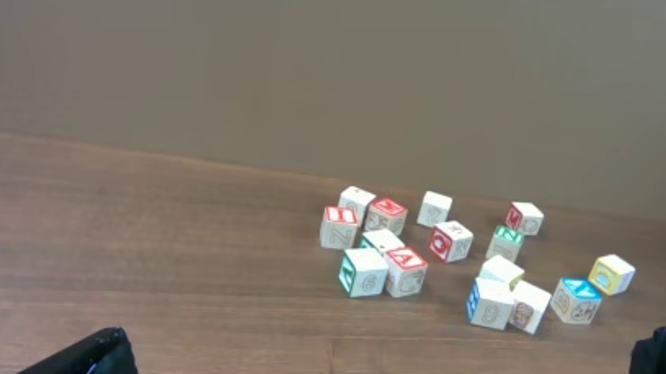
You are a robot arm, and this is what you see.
Measured across, the pale cube at 492,302 comes to 0.037m.
Measured across, the baseball cube at 575,298 comes to 0.040m.
